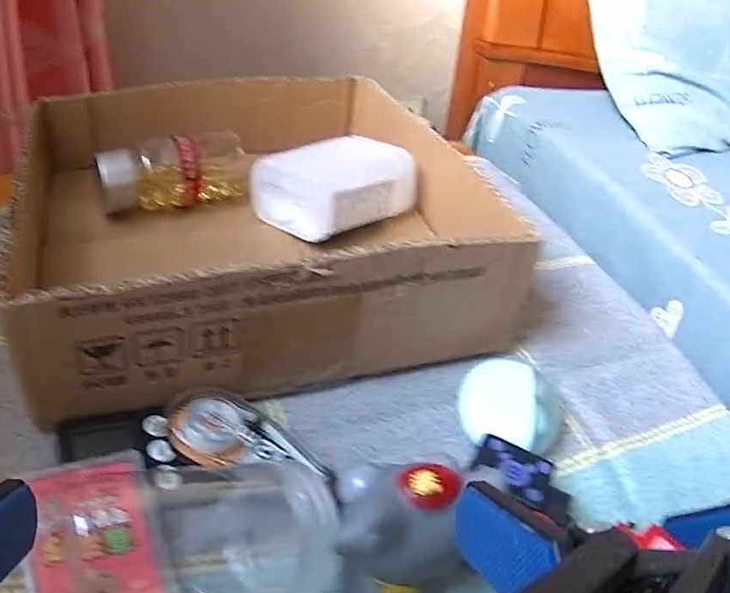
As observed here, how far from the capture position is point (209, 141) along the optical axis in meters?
0.392

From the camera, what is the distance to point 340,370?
1.009ft

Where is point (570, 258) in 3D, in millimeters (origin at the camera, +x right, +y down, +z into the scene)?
(152, -29, 459)

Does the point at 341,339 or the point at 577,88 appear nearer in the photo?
the point at 341,339

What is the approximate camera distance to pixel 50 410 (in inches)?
9.92

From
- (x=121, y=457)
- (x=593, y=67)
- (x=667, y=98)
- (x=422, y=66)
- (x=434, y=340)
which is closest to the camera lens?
(x=121, y=457)

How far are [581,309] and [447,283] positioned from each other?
150 millimetres

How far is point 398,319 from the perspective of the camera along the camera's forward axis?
11.81 inches

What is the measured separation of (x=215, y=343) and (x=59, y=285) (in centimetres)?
11.5

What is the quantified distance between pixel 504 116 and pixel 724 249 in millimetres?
458

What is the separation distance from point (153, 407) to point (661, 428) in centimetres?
26.8

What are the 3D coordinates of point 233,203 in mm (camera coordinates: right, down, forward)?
(-85, -62, 415)

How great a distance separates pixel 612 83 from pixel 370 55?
476mm

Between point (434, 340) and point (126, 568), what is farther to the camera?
point (434, 340)

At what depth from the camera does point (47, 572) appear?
0.642 ft

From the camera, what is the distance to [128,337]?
0.810 feet

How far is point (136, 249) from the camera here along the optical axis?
353mm

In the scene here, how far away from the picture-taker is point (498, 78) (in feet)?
3.706

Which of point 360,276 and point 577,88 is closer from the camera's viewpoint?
point 360,276

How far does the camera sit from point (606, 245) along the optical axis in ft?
2.871

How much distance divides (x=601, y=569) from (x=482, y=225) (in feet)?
0.941

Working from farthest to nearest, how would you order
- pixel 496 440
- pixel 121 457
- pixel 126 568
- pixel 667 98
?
pixel 667 98
pixel 496 440
pixel 121 457
pixel 126 568

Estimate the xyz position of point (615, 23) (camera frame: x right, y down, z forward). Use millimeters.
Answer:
(480, -499, 1057)
